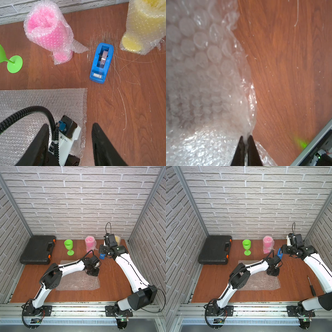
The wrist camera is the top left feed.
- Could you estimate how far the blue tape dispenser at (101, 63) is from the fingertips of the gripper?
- About 26.6 centimeters
